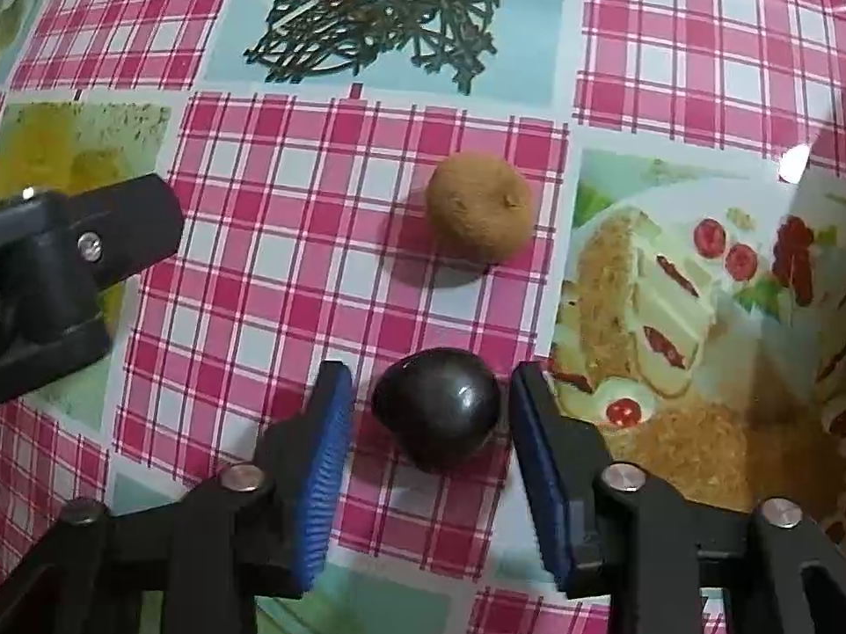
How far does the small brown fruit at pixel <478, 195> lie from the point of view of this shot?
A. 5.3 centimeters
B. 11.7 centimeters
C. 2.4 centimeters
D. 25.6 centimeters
B
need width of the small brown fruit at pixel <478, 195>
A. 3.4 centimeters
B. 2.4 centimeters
B
